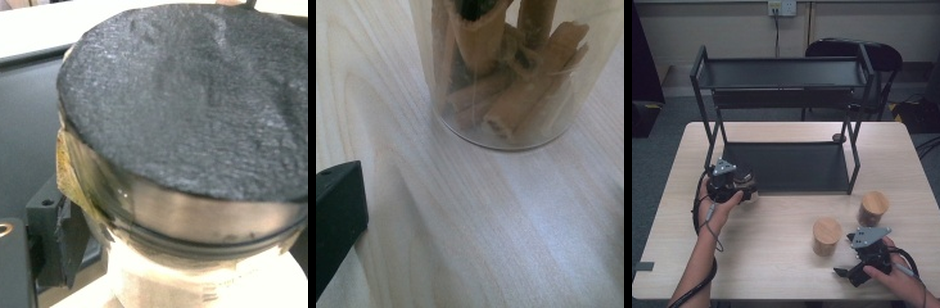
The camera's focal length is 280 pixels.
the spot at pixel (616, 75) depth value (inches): 5
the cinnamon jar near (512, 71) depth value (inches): 3
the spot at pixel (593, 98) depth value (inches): 5
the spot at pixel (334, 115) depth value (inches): 5
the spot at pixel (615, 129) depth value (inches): 4
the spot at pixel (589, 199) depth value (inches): 4
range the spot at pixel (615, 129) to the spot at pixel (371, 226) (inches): 4
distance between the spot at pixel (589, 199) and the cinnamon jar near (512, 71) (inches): 2
